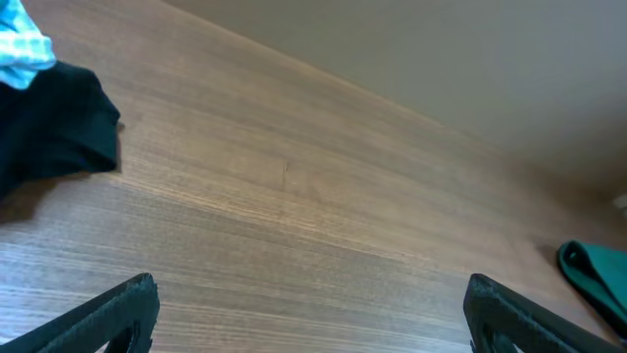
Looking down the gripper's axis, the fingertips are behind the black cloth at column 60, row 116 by 16.7 centimeters.
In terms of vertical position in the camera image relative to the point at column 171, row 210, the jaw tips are further down.
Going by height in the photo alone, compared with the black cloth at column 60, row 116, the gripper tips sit lower.
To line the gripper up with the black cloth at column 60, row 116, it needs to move 19.5 centimeters left.
